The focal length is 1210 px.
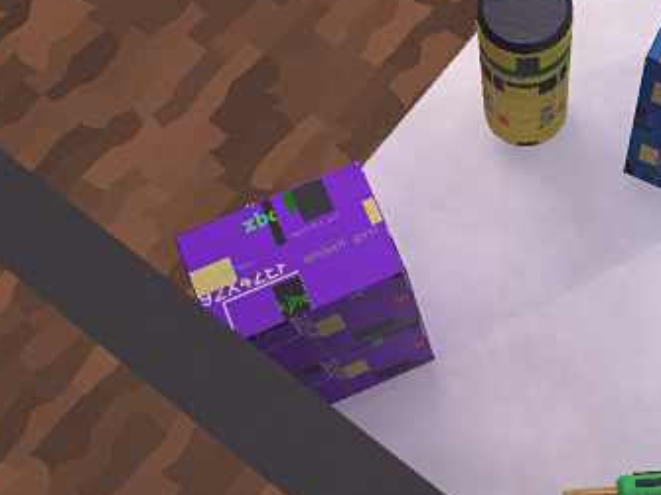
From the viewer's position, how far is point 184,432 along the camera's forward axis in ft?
5.225

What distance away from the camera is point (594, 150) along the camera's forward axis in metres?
0.753

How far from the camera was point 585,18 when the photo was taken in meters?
0.783

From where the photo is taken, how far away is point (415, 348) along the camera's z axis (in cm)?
68.5

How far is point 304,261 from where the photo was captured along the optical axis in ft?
1.866

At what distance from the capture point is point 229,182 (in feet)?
5.558

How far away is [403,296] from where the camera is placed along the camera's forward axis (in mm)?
592

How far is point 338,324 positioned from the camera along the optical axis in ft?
1.945

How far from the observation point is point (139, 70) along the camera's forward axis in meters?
1.771
